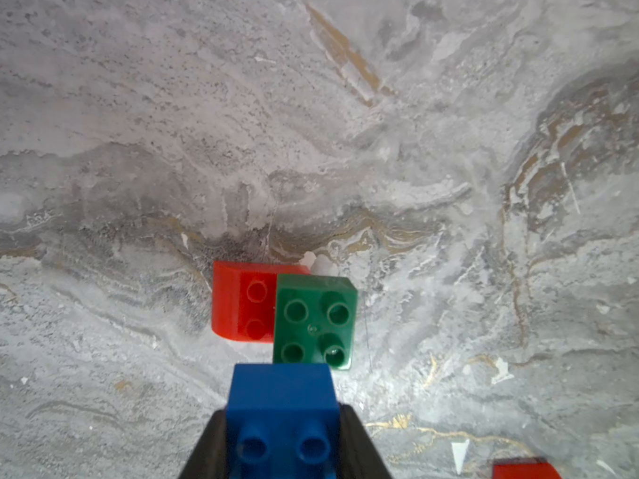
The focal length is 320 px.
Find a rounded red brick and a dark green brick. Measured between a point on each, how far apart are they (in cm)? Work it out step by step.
Rounded red brick: at (241, 304), depth ≈ 13.8 cm
Dark green brick: at (315, 321), depth ≈ 12.4 cm
Offset across the image ≈ 3.1 cm
Depth offset = 13.8 - 12.4 = 1.4 cm
Distance = √(offset across the image² + depth offset²) = √(3.1² + 1.4²) = 3.4 cm
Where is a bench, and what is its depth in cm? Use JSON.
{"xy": [83, 148], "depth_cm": 15.0}
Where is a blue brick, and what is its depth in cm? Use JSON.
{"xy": [281, 460], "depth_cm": 8.3}
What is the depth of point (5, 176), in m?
0.15
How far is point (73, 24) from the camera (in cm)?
14.3
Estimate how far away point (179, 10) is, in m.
0.14
